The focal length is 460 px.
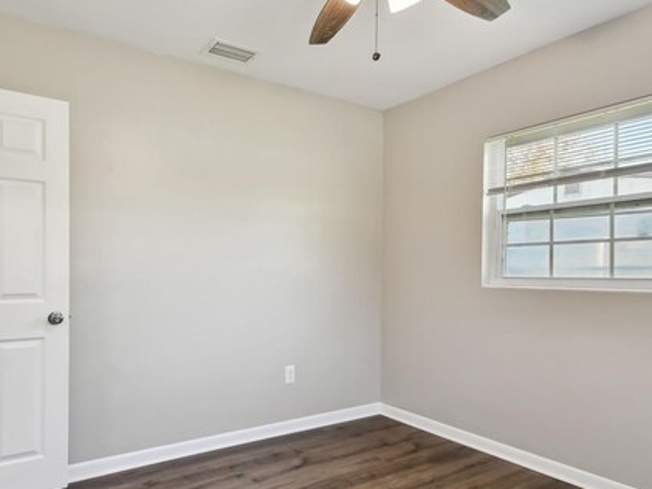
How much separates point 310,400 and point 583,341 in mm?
1798

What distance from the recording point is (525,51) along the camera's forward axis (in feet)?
9.78

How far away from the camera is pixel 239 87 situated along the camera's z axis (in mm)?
3130

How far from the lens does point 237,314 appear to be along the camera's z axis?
120 inches

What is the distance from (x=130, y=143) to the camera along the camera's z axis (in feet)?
8.75

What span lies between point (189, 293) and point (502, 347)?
203 cm

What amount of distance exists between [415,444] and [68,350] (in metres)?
2.28

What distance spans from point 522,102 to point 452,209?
0.78 meters

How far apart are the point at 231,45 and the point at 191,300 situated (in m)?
1.55

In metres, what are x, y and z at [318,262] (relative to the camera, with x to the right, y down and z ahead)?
(-0.07, 0.14, 3.48)

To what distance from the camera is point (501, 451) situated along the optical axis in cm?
297

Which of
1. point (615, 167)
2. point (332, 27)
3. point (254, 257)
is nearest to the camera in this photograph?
point (332, 27)

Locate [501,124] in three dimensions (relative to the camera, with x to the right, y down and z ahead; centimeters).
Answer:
(110, -75, 312)

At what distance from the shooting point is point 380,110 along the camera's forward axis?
390 centimetres

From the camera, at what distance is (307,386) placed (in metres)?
3.37

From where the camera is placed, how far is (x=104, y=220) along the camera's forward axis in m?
2.55

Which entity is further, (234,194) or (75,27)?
(234,194)

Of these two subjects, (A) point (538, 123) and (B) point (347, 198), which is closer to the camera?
(A) point (538, 123)

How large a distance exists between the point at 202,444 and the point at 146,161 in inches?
71.4

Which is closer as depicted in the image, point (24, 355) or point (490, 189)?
point (24, 355)

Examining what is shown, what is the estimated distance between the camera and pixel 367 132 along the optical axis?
3838 mm

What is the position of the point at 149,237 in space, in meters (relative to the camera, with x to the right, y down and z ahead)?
(-1.07, -0.04, 2.70)

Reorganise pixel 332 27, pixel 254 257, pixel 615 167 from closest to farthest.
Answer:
pixel 332 27 < pixel 615 167 < pixel 254 257
